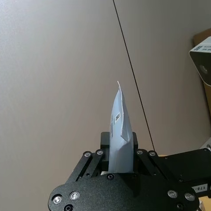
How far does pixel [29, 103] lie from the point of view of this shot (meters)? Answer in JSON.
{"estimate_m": 0.38}

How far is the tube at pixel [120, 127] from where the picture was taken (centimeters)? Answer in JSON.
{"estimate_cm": 15}

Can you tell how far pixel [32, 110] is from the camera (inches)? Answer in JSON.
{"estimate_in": 15}

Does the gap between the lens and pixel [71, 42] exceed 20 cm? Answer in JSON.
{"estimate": true}

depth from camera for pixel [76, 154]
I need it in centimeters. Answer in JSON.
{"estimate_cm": 43}

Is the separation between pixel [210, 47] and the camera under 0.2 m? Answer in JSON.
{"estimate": true}

